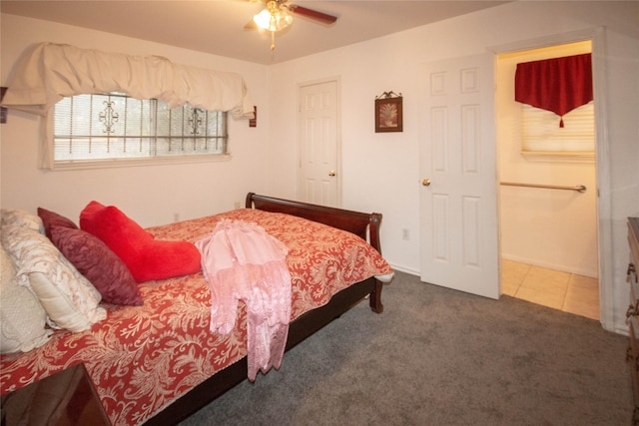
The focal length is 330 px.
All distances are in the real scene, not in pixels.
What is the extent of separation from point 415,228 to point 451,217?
0.43m

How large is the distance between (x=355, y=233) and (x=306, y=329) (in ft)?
3.12

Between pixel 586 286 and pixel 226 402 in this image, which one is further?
pixel 586 286

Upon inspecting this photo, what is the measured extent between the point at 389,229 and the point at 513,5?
224cm

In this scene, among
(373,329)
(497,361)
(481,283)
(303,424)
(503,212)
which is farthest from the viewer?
(503,212)

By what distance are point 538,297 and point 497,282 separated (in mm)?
419

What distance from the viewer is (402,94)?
3.42 metres

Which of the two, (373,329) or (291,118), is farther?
(291,118)

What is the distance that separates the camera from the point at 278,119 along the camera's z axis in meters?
4.70

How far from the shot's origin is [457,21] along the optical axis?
9.81 ft

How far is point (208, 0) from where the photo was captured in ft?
8.62

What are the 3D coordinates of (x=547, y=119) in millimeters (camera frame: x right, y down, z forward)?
(2403, -989, 3521)

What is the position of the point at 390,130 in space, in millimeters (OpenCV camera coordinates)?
(750, -871, 3514)

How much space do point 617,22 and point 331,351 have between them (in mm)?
2943

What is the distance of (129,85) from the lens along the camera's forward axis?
3285 millimetres

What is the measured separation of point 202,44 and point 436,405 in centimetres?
400

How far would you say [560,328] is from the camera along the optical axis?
7.92 feet

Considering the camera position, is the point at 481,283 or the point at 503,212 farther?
the point at 503,212

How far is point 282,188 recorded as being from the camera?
475 centimetres

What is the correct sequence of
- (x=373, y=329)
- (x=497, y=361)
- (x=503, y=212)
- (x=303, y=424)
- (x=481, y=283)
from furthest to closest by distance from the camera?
(x=503, y=212) > (x=481, y=283) > (x=373, y=329) > (x=497, y=361) > (x=303, y=424)

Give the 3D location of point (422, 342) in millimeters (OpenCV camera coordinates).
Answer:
(703, 884, 2275)

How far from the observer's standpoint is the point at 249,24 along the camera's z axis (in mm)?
2359

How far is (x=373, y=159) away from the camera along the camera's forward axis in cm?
371
